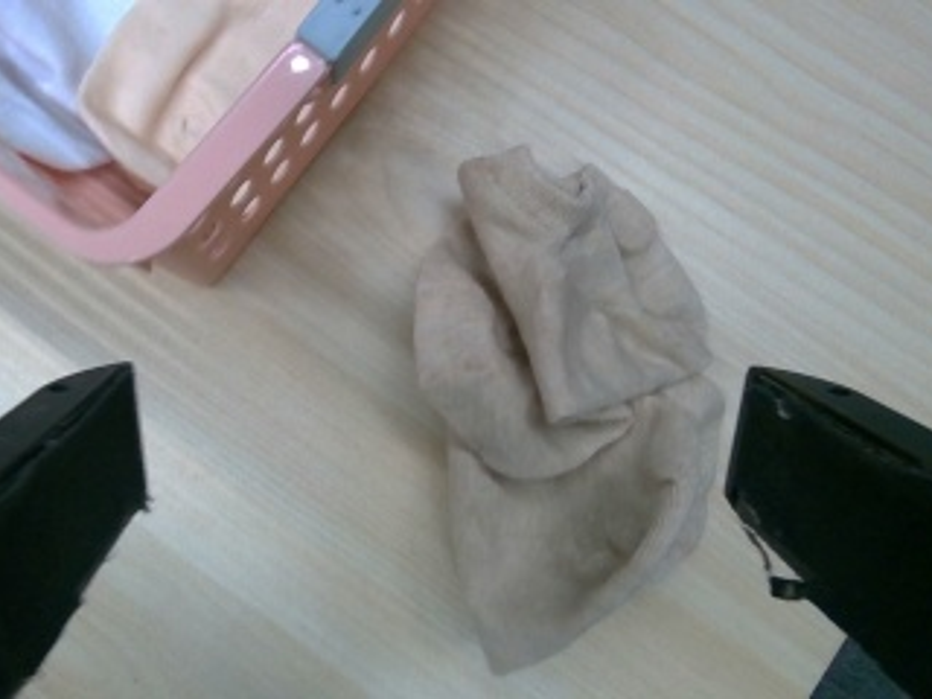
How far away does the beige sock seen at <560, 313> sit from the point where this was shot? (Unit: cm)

18.7 cm

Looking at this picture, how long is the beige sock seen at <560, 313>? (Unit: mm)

144 mm

